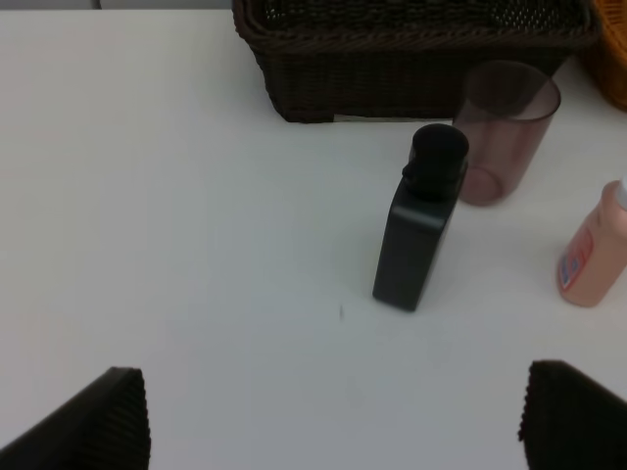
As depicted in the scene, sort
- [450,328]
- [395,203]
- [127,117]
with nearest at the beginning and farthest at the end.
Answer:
[395,203] < [450,328] < [127,117]

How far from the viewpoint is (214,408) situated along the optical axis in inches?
14.86

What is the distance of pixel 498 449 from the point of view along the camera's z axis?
0.368 metres

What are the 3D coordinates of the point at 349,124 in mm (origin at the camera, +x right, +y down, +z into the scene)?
(35, -99, 561)

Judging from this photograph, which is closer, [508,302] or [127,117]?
[508,302]

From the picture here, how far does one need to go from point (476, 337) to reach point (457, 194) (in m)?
0.114

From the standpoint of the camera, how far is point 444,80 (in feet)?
1.675

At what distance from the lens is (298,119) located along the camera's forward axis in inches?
21.82

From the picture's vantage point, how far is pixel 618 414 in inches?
3.52

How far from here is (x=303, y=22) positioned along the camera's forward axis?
2.001ft

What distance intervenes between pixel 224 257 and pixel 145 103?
203mm

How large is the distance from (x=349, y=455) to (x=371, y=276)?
0.135 metres

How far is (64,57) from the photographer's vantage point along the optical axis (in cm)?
61.0

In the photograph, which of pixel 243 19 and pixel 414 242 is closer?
pixel 414 242

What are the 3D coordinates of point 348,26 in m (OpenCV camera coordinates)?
(0.038, -0.208, 0.614)

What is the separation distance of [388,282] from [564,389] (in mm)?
309

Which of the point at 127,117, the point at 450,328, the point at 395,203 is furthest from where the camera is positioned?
the point at 127,117

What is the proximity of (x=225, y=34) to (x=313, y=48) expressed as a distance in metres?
0.219

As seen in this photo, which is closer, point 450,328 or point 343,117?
point 450,328

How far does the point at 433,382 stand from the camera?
39.5 centimetres

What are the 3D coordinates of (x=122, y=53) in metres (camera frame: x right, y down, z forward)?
(-0.194, -0.182, 0.619)

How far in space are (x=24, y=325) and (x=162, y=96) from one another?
0.261 metres

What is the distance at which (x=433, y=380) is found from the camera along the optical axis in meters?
0.396
